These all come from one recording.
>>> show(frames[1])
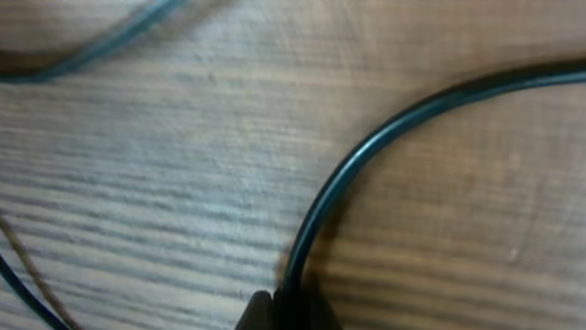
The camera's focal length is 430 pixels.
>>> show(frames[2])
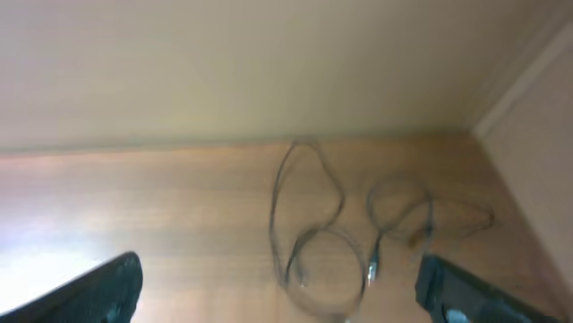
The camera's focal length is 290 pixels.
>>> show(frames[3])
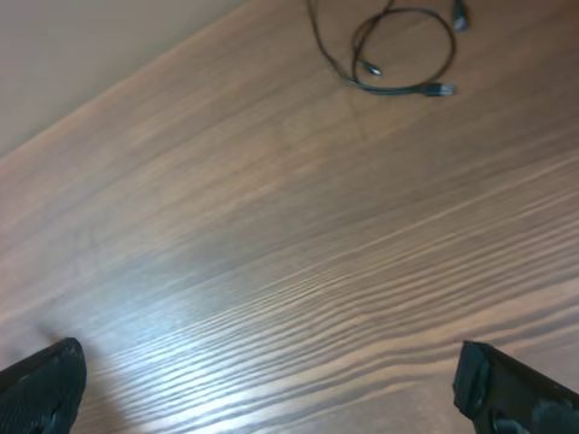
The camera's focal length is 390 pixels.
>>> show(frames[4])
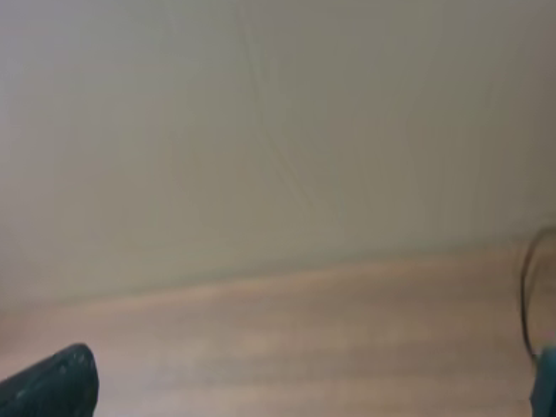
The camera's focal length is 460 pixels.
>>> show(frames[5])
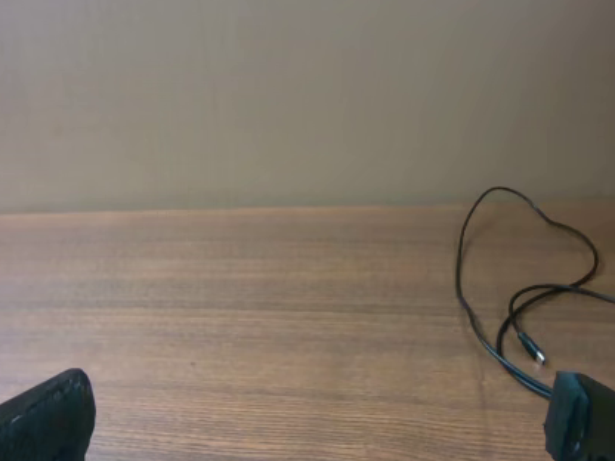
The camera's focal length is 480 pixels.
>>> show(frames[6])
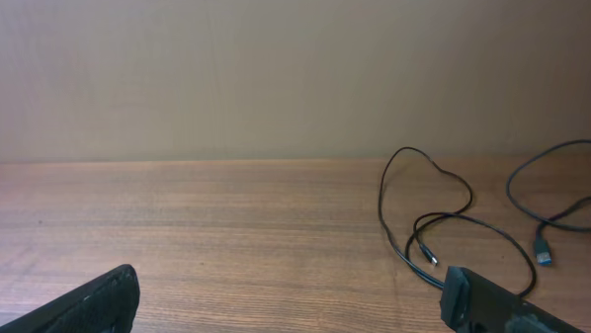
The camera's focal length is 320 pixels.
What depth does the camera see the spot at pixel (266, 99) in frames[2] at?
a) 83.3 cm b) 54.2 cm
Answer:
b) 54.2 cm
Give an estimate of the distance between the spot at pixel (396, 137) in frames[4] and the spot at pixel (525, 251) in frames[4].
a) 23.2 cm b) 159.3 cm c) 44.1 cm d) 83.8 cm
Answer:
a) 23.2 cm
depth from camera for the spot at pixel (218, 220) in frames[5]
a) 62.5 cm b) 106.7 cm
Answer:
a) 62.5 cm
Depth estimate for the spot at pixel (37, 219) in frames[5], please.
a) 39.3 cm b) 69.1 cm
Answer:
b) 69.1 cm
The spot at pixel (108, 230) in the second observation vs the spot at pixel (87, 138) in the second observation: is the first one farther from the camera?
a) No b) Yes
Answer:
a) No
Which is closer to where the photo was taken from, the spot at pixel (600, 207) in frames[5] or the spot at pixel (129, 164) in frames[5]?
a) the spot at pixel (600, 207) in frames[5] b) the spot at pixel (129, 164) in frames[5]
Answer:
a) the spot at pixel (600, 207) in frames[5]
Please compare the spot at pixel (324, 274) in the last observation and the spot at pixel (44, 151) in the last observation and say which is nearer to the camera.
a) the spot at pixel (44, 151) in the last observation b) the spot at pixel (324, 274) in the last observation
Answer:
b) the spot at pixel (324, 274) in the last observation
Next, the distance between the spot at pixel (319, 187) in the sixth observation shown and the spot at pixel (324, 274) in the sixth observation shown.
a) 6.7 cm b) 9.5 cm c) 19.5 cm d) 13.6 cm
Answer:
c) 19.5 cm
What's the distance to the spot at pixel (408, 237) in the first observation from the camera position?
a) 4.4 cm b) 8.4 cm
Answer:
b) 8.4 cm
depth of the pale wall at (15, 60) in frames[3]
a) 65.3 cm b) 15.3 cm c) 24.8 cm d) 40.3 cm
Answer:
a) 65.3 cm
